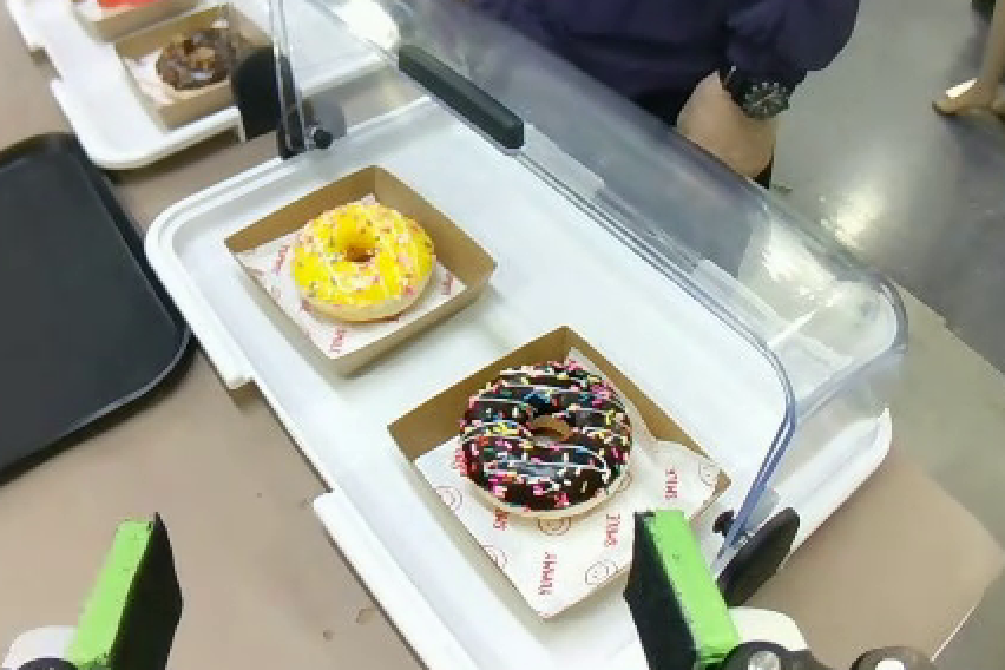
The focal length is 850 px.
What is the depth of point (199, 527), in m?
0.45
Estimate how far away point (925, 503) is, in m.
0.45
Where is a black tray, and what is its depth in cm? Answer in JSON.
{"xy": [1, 312], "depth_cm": 57.2}
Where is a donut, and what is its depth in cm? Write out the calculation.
Location: (546, 435)
Opposite edges: (461, 436), (631, 436)
Apparent size = 631 - 461 = 170 px
Actual size ~ 9.1 cm
Depth = focal length * actual size / apparent size = 850 * 9.1 / 170 = 45.5 cm
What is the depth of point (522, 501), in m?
0.43
